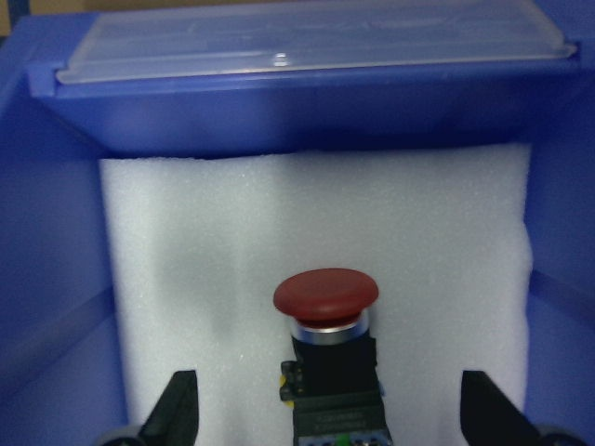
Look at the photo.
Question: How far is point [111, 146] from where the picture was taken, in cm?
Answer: 16.5 cm.

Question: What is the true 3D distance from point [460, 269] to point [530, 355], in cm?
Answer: 4.7 cm.

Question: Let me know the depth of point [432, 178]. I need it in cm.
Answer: 17.1 cm.

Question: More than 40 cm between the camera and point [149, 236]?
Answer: No.

